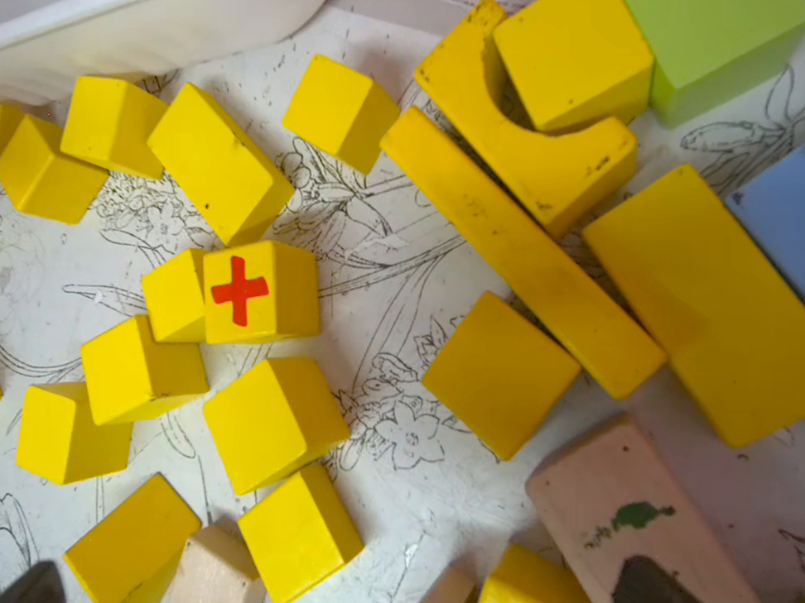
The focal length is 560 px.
Prompt: Could the gripper sweep through the whole left half of the photo and hit the yellow block located at 758,363?
A) no
B) yes
Response: A) no

Prompt: A stop to keep the yellow block located at 758,363 from being shoved away by the gripper should go on which side of the yellow block located at 758,363, left or right, in the camera's view?
A) right
B) left
Response: A) right

